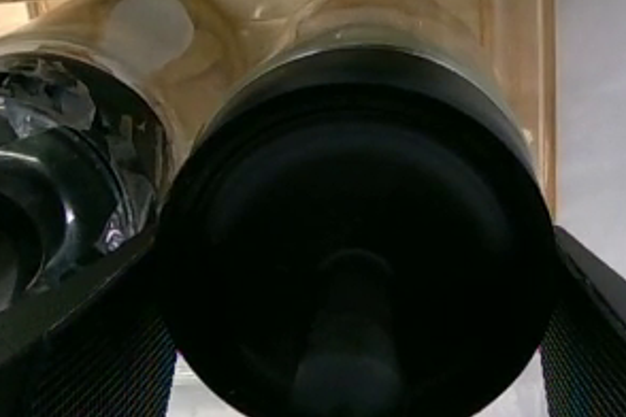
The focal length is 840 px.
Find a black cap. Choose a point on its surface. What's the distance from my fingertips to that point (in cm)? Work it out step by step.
Where the fingertips would meet: pixel (359, 236), depth ≈ 14.9 cm
Black cap: pixel (356, 247), depth ≈ 12.4 cm
Forward = object depth − fingertip depth = 12.4 − 14.9 = -2.5 cm
Right of the fingertips ≈ 0.1 cm
Down from the fingertips ≈ -0.1 cm
Distance = √(forward² + right² + down²) = √((-2.5)² + 0.1² + (-0.1)²) = 2.5 cm
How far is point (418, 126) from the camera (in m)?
0.12
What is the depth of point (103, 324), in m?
0.10
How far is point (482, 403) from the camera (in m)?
0.13
